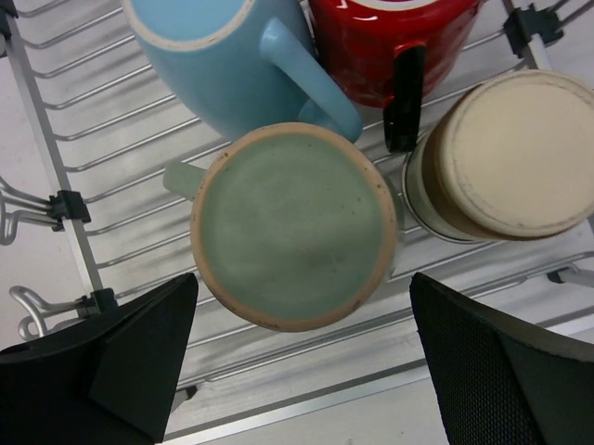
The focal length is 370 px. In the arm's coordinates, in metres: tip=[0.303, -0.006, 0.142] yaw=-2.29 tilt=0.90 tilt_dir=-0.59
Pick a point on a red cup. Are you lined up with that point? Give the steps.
Red cup: at (388, 50)
Spot straight below the gripper: (300, 272)
Error right in the picture: about 0.035 m
Error up in the picture: about 0.096 m
Picture right, in the arm's axes = (cos(yaw), sin(yaw)) = (cos(-2.29), sin(-2.29)) = (-0.659, -0.752)
Picture up, in the arm's axes = (-sin(yaw), cos(yaw)) = (0.752, -0.659)
Move = error right * picture right + error up * picture up = 0.035 * (-0.659, -0.752) + 0.096 * (0.752, -0.659) = (0.049, -0.090) m
Goal = tip + move = (0.303, -0.006) + (0.049, -0.090) = (0.352, -0.096) m
Distance to move = sqrt(0.049^2 + (-0.090)^2) = 0.102 m
Lined up (within 0.02 m)? 0.102 >= 0.02, so no
